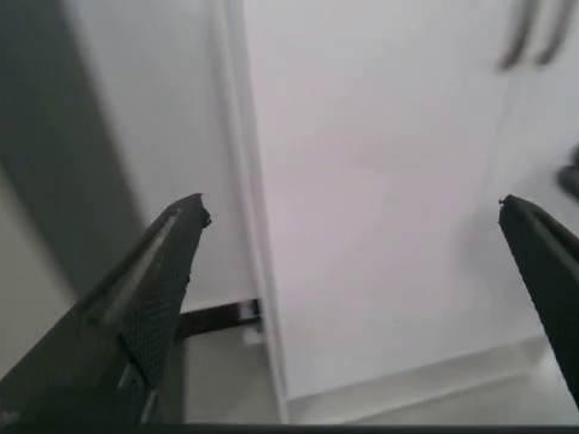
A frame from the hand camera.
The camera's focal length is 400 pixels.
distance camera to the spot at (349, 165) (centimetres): 29.6
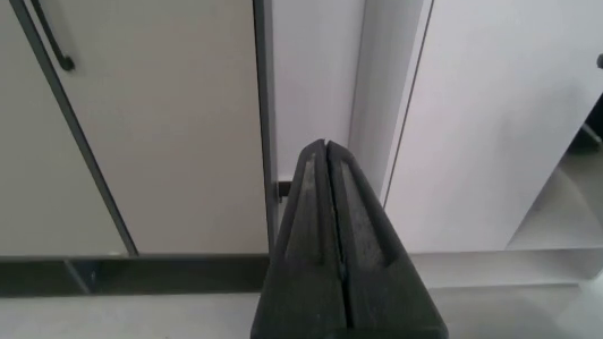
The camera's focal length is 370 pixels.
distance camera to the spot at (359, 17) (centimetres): 58.9
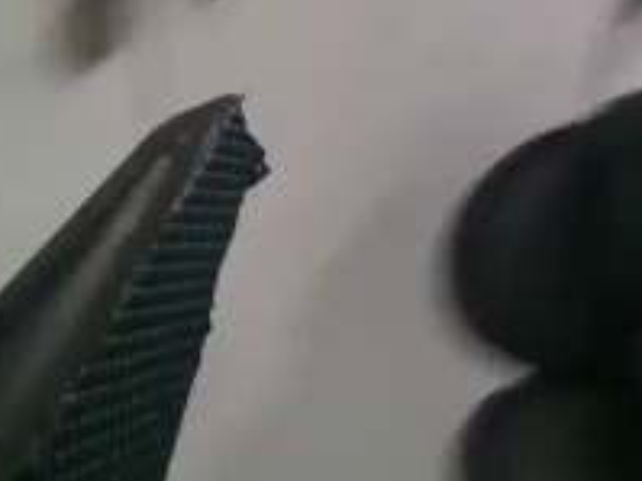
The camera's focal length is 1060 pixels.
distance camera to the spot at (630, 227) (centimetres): 29.6
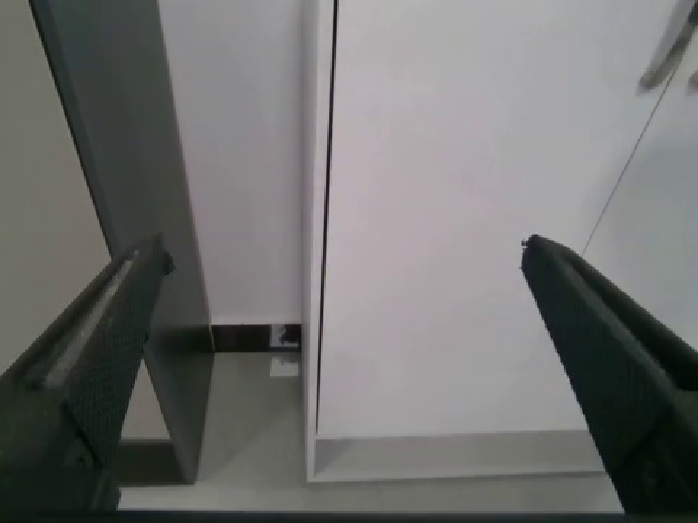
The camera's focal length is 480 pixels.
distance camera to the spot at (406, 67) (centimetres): 28.2
